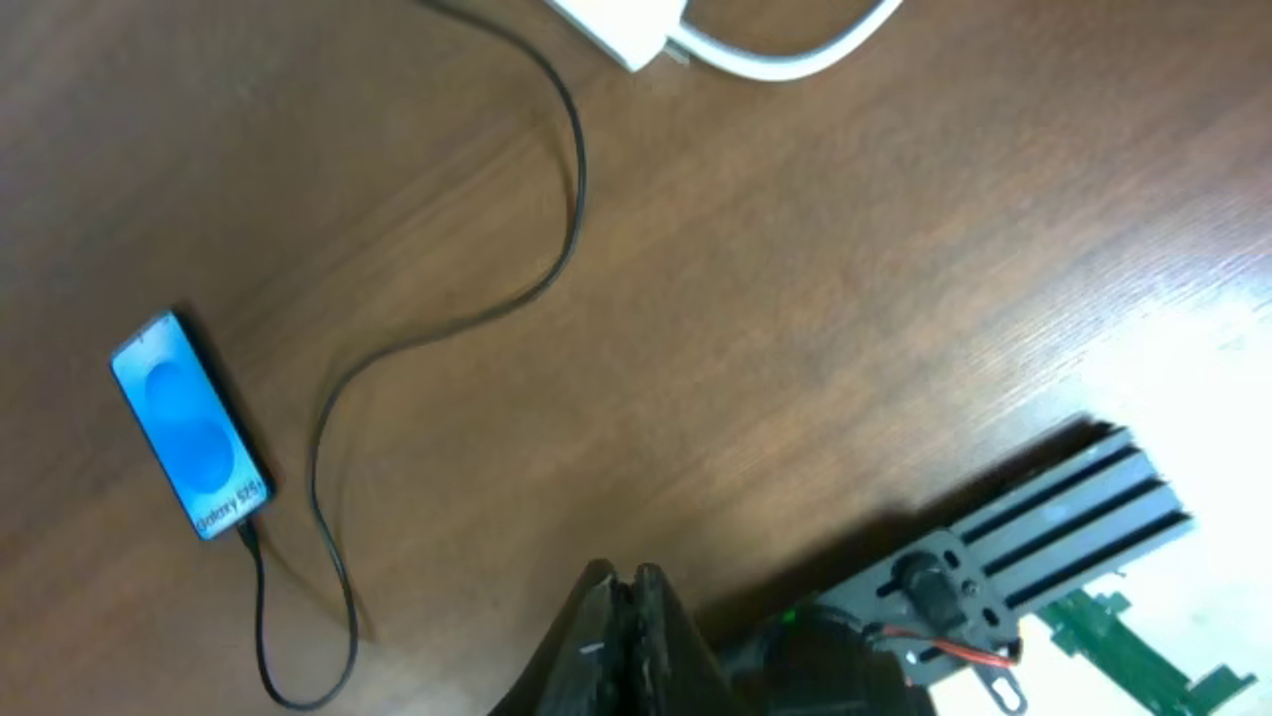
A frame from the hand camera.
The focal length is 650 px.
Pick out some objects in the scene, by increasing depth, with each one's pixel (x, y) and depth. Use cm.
- white cable: [706, 48]; 37.3 cm
- blue rectangular device: [207, 460]; 45.8 cm

